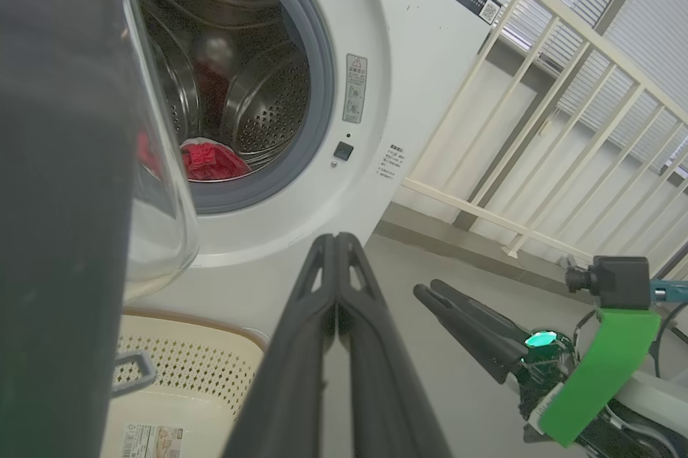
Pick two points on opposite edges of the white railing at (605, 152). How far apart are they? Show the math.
Physical size ≈ 78.9 cm
Endpoints: (545, 245), (651, 81)
Apparent size = sqrt((651 - 545)^2 + (245 - 81)^2) = 195 px
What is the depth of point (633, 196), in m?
1.670
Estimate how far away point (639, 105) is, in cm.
145.6
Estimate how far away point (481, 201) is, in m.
1.560
